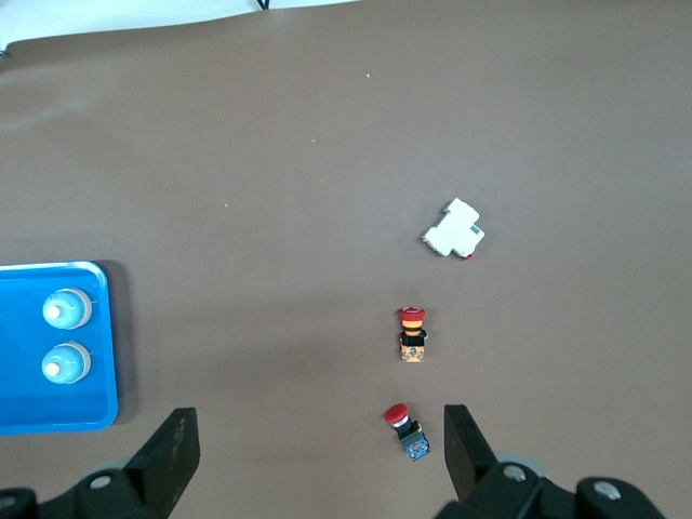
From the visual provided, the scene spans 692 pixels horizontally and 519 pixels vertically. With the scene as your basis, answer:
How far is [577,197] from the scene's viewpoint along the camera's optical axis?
0.616 m

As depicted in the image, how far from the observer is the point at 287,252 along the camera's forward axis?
0.642 metres

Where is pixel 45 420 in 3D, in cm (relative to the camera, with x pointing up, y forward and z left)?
(-25.8, 67.2, 49.1)

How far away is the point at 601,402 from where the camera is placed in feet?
2.059

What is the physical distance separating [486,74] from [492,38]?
5.3 cm

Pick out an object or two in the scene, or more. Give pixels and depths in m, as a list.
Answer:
- tray (22, 324): 0.670 m
- red push button (406, 428): 0.620 m
- white breaker (453, 229): 0.594 m

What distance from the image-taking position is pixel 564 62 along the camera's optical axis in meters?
0.608

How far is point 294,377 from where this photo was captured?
0.650m

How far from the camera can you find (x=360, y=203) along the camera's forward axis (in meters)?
0.633

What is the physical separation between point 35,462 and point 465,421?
0.825 m

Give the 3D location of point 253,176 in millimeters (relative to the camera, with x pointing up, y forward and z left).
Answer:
(129, 639, 145)

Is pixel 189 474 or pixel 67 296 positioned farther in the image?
pixel 67 296

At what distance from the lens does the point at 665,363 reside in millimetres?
620

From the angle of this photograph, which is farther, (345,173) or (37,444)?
(37,444)

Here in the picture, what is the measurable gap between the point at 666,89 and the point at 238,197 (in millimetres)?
650

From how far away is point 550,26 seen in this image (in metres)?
0.607

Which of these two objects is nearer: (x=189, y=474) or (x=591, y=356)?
(x=189, y=474)

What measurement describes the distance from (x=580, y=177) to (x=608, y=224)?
0.081m
